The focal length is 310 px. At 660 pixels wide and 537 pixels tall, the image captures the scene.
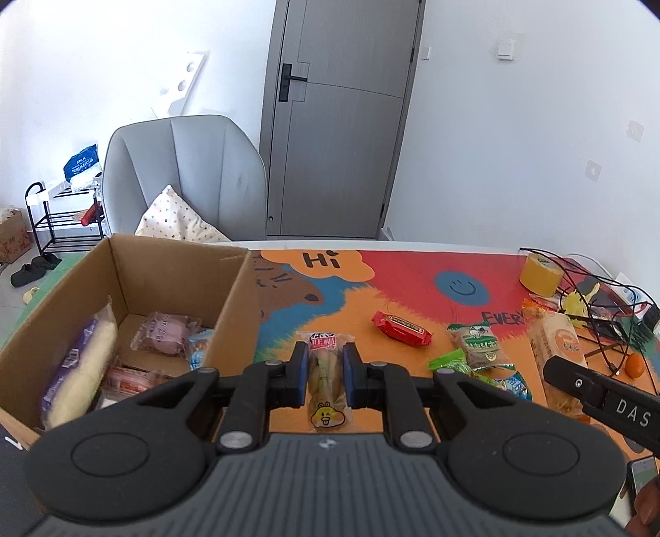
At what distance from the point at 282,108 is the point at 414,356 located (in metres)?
1.600

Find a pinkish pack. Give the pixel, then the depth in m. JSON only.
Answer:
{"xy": [165, 335], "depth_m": 0.236}

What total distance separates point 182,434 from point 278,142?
5.779 ft

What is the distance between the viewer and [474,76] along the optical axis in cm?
100.6

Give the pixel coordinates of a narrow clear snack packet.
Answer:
(325, 380)

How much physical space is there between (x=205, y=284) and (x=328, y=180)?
1662 millimetres

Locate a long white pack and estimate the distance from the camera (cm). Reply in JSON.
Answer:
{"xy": [78, 368], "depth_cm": 16.5}

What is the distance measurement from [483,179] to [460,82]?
0.505 m

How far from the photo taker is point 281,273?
0.398 m

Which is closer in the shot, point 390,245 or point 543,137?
point 390,245

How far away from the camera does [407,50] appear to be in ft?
4.605

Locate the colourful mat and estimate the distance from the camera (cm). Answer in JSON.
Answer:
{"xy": [371, 306], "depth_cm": 36.3}

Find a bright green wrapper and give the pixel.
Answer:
(450,362)

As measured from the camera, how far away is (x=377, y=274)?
1.395 ft

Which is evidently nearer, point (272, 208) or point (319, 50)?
point (319, 50)

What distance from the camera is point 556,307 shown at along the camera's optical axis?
0.410 meters

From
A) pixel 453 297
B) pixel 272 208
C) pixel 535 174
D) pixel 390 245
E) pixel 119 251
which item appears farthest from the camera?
pixel 272 208

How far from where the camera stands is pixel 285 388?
96mm

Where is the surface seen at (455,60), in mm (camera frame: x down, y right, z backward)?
(-1031, 617, -1103)

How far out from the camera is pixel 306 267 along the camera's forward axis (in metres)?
0.416

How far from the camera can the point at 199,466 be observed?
4.8 centimetres

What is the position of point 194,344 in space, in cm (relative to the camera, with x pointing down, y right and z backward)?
(5.6, -11.0, -23.5)

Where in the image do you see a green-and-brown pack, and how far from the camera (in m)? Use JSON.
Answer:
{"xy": [481, 345], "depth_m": 0.294}
